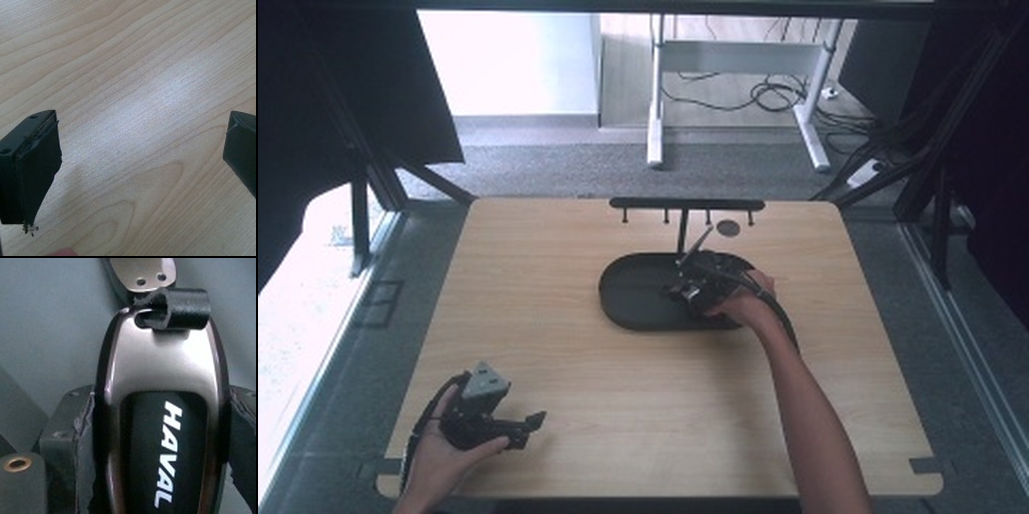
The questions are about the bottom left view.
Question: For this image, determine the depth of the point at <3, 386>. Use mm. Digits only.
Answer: 116

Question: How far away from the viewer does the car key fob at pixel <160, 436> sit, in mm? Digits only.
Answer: 85

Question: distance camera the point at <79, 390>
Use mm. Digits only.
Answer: 96

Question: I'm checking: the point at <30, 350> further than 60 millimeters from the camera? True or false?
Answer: true

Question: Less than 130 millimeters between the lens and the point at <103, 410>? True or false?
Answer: true

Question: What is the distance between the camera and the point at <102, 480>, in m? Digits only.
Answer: 0.087

